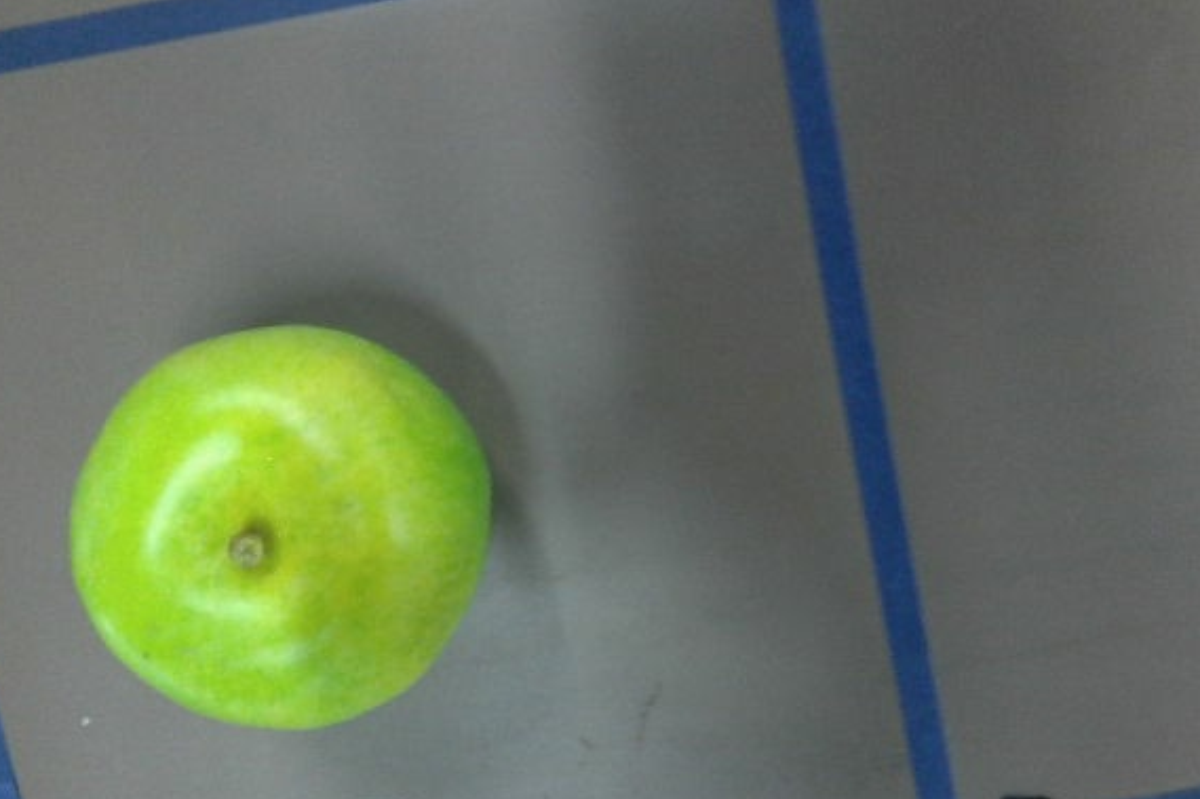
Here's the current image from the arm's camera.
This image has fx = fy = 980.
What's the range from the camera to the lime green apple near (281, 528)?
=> Depth: 0.189m.
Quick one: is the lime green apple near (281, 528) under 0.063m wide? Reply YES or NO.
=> NO
